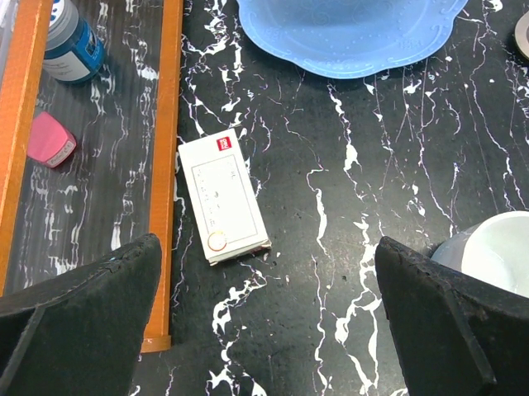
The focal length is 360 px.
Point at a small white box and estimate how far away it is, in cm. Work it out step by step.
Pixel: (223, 196)
Edges: (202, 137), (239, 255)
Size in pixels = sqrt((239 - 202)^2 + (255 - 137)^2) = 124 px
Physical size ≈ 11.5 cm
Distance = focal length * physical size / size in pixels = 360 * 11.5 / 124 = 33.4 cm
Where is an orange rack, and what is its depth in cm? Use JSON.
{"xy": [169, 124], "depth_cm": 34.8}
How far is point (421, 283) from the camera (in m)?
0.105
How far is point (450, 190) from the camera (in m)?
0.334
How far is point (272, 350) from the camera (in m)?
0.307
